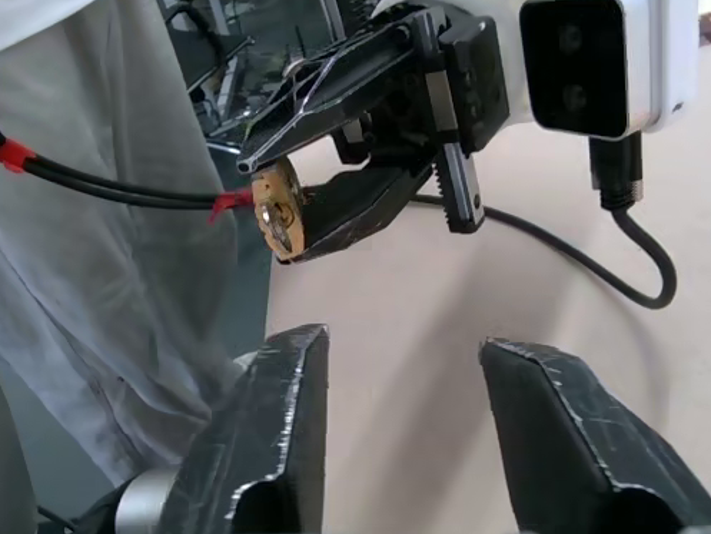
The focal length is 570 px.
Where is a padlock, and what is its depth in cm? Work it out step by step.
Location: (278, 222)
Edge pixels: (256, 214), (302, 207)
Apparent span = sqrt((302 - 256)^2 + (214 - 207)^2) = 47 px
True span ≈ 1.2 cm
Depth = focal length * true span / apparent span = 570 * 1.2 / 47 = 14.6 cm
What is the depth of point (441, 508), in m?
0.226
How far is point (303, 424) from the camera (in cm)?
7.2
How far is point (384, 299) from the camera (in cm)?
31.8
